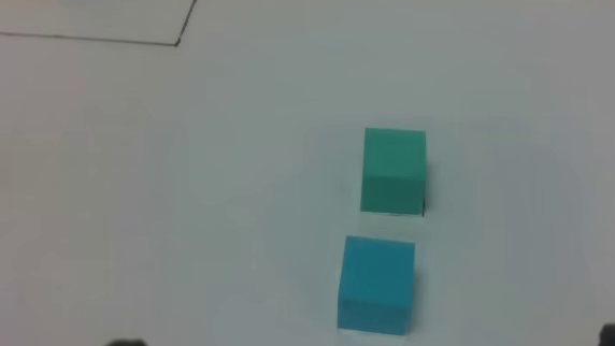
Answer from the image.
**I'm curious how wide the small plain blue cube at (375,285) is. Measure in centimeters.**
4.1 cm

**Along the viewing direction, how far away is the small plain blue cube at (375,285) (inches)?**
14.1 in

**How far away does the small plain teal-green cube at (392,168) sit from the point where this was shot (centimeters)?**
41.0 cm

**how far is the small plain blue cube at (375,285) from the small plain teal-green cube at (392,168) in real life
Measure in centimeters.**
8.5 cm

